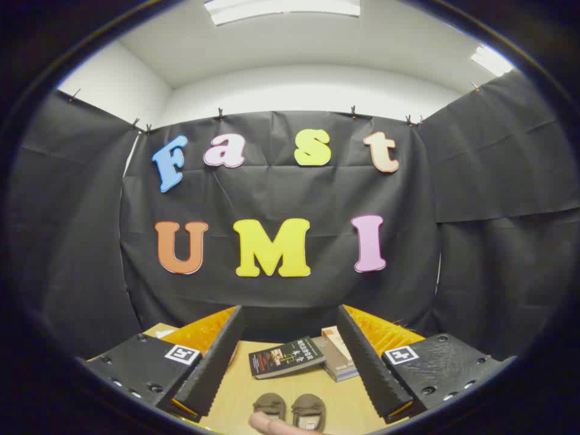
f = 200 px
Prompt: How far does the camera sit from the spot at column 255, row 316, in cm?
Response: 82.5 centimeters from the camera.

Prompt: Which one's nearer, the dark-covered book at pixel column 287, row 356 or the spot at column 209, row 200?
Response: The dark-covered book at pixel column 287, row 356, it seems.

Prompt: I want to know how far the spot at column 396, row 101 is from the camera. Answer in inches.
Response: The camera is 42.4 inches from the spot at column 396, row 101.

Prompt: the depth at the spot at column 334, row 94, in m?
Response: It's roughly 1.104 meters from the lens.

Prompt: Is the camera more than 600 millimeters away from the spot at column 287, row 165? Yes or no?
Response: yes

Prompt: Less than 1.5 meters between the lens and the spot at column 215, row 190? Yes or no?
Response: yes

